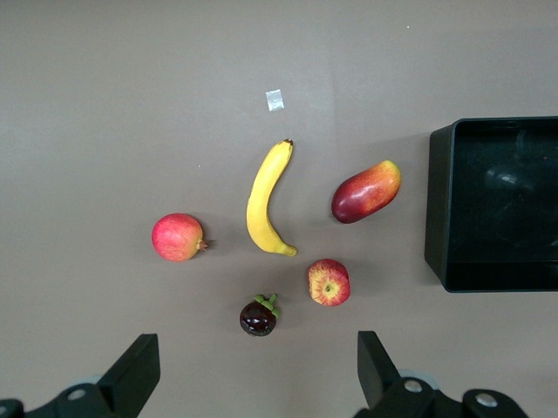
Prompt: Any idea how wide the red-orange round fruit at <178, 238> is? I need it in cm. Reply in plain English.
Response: The red-orange round fruit at <178, 238> has a width of 7.9 centimetres.

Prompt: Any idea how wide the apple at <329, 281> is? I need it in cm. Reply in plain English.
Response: The apple at <329, 281> has a width of 6.3 centimetres.

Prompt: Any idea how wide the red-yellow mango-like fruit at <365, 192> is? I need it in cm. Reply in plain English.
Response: The red-yellow mango-like fruit at <365, 192> has a width of 6.1 centimetres.

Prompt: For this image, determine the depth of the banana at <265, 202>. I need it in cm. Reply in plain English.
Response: The range from the camera to the banana at <265, 202> is 52.9 centimetres.

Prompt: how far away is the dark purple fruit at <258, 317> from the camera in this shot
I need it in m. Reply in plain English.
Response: From the lens, the dark purple fruit at <258, 317> is about 0.548 metres away.

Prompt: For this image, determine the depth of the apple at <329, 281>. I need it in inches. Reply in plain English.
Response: Relative to the camera, the apple at <329, 281> sits at a depth of 20.5 inches.

